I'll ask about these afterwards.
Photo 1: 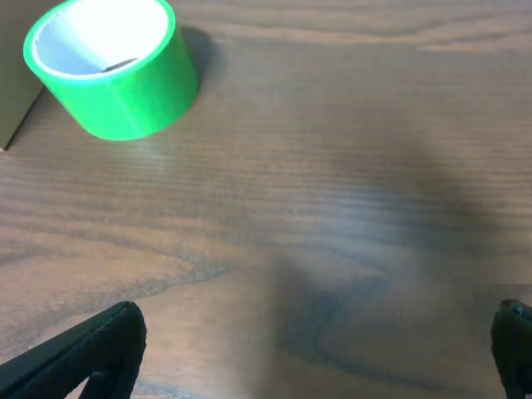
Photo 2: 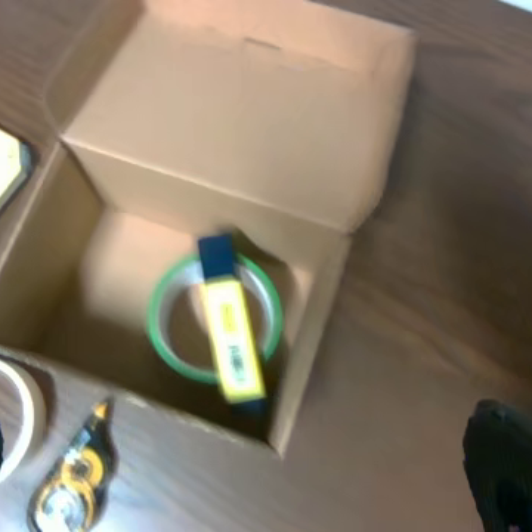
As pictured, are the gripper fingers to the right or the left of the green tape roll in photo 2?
right
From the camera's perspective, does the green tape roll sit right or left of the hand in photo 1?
left
